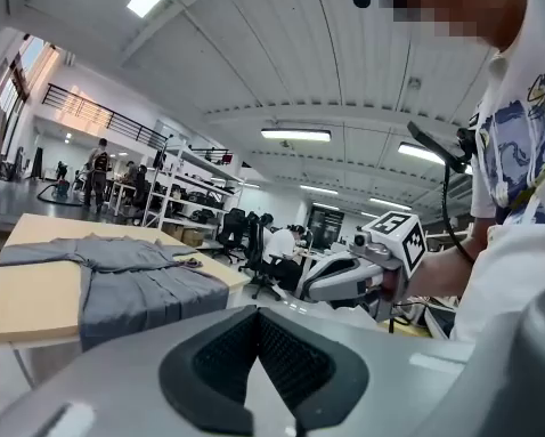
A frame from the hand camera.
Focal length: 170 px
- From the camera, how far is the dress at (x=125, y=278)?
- 0.43 m
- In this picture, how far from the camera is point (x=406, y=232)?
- 0.20 m
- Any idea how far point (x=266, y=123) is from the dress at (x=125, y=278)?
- 3.40 m
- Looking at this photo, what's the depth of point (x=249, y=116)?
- 2.70 m
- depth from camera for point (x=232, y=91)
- 2.34 m
